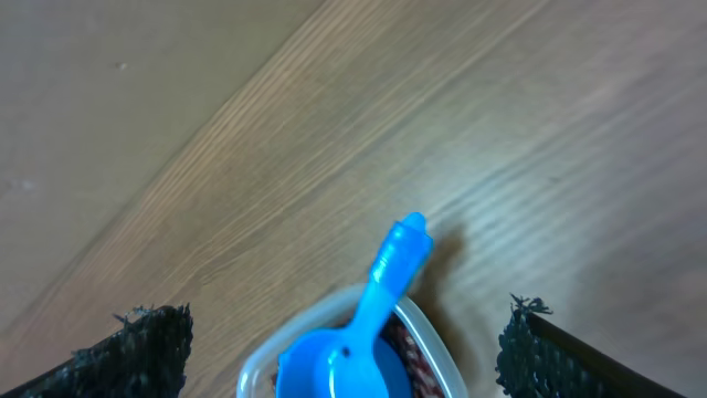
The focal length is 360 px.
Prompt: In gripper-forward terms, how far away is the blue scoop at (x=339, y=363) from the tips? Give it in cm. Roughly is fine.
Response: 9 cm

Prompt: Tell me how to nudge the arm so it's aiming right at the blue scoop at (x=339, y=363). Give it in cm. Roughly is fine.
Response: 1 cm left and 12 cm down

